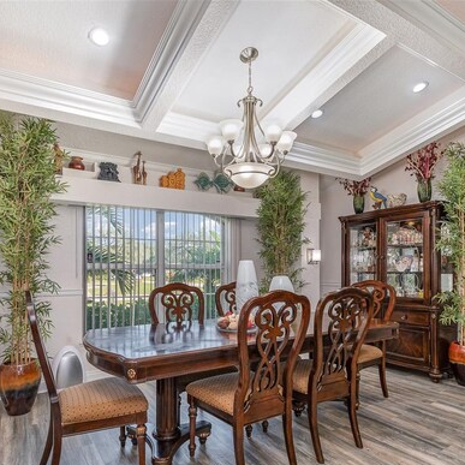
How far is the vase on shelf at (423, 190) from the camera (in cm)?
421.5
